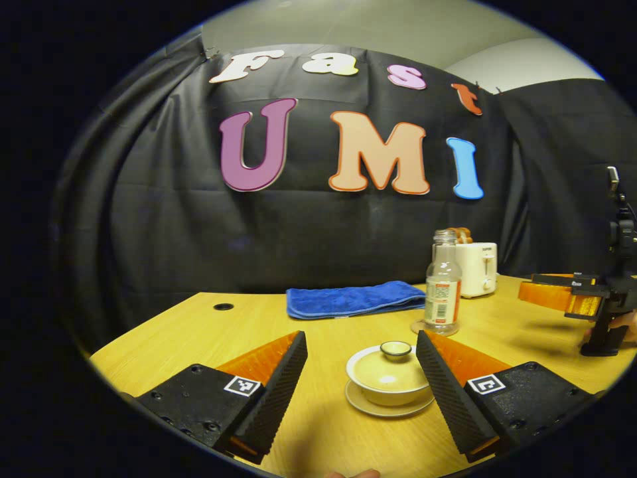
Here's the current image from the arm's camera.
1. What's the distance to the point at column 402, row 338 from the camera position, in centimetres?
29.5
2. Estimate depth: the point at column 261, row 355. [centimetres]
10.7
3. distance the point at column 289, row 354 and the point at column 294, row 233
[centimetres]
50.8
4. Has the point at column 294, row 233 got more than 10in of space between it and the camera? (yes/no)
Yes.
